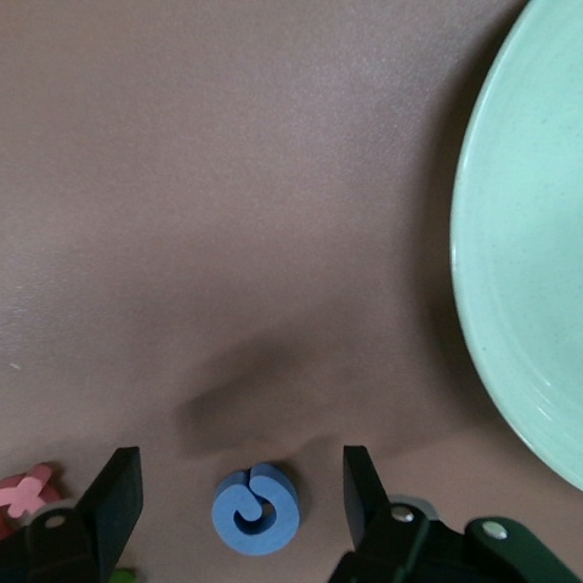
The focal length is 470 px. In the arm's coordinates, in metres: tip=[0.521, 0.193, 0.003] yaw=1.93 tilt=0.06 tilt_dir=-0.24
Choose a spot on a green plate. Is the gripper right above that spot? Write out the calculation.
Green plate: at (554, 230)
Going straight down, the gripper lands at: (243, 453)
Gap right in the picture: about 0.104 m
Gap up in the picture: about 0.081 m
Picture right, in the arm's axes = (cos(yaw), sin(yaw)) = (cos(1.93), sin(1.93)) = (-0.352, 0.936)
Picture up, in the arm's axes = (-sin(yaw), cos(yaw)) = (-0.936, -0.352)
Move = gap right * picture right + gap up * picture up = 0.104 * (-0.352, 0.936) + 0.081 * (-0.936, -0.352) = (-0.112, 0.069) m
Target = tip + move = (0.521, 0.193) + (-0.112, 0.069) = (0.409, 0.262) m
Length of the move = sqrt((-0.112)^2 + 0.069^2) = 0.132 m
Lined up (within 0.02 m)? 0.132 >= 0.02, so no
